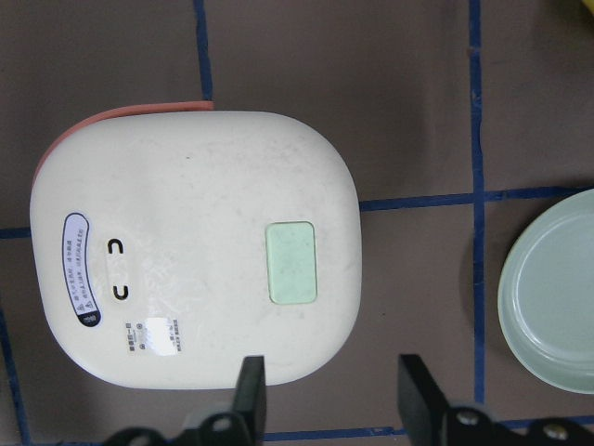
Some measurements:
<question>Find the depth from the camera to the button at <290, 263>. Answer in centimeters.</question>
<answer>22.6 cm</answer>
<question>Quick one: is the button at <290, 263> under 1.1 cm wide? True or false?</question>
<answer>false</answer>
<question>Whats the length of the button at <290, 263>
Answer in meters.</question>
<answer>0.044 m</answer>
